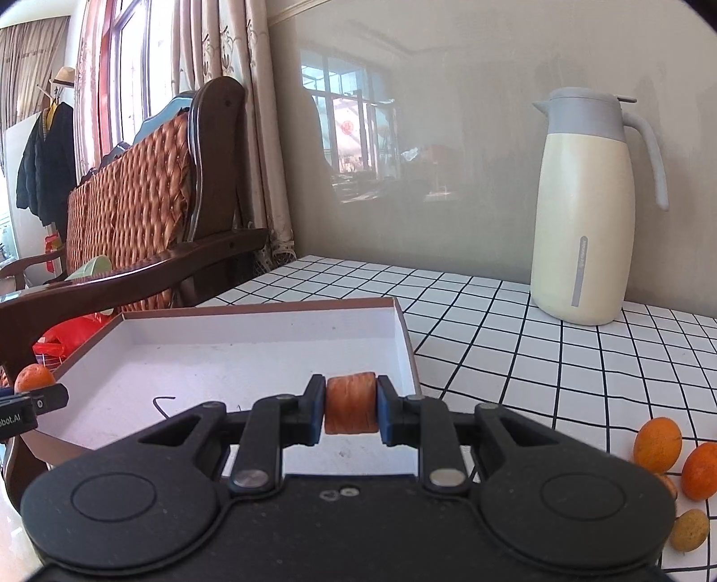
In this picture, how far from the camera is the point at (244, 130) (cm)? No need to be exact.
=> 60 cm.
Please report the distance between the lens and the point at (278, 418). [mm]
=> 82 mm.
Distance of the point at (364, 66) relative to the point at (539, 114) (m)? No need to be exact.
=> 0.31 m.
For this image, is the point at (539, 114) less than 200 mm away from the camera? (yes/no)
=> No.
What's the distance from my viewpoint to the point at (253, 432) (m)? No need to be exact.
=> 0.07 m.
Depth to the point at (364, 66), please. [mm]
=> 480 mm.
